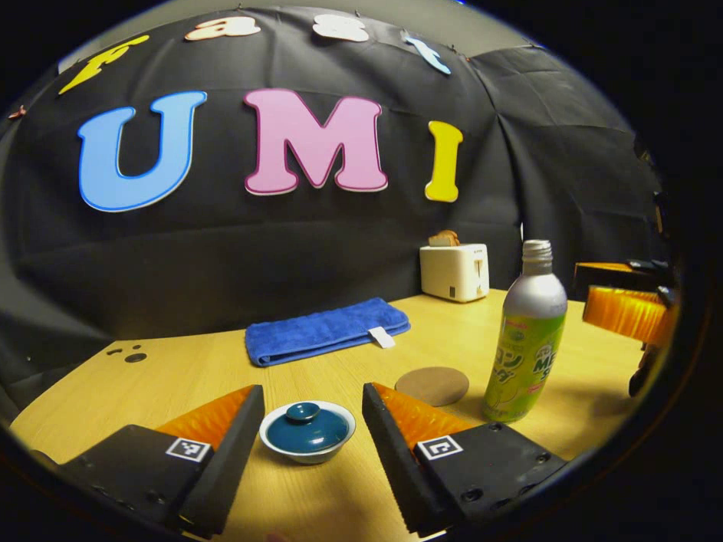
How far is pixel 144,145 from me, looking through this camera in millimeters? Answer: About 313mm from the camera.
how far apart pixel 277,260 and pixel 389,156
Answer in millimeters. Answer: My estimate is 456mm.
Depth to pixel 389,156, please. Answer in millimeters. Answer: That's 641mm.
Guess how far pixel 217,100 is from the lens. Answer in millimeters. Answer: Depth: 378mm.
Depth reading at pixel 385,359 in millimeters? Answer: Around 369mm.
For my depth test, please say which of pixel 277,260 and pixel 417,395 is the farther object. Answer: I'd go with pixel 277,260.
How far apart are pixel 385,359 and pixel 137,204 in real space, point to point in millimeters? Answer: About 606mm, straight-line.
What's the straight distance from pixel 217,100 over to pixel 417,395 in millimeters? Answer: 763mm
